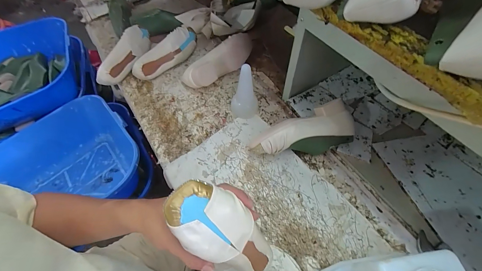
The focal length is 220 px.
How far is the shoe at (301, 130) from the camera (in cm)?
48.2
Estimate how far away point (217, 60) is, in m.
0.58
